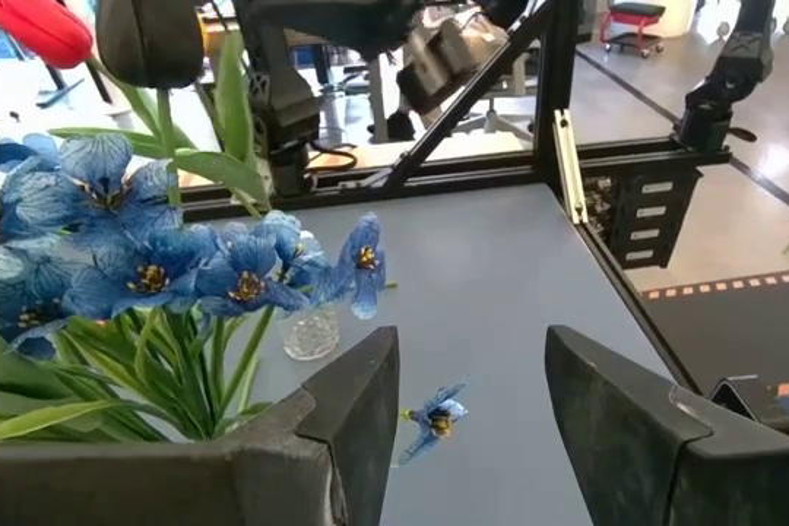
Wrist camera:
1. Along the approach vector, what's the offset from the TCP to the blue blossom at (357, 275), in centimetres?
6.2
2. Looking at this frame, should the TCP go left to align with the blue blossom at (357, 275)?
Yes.
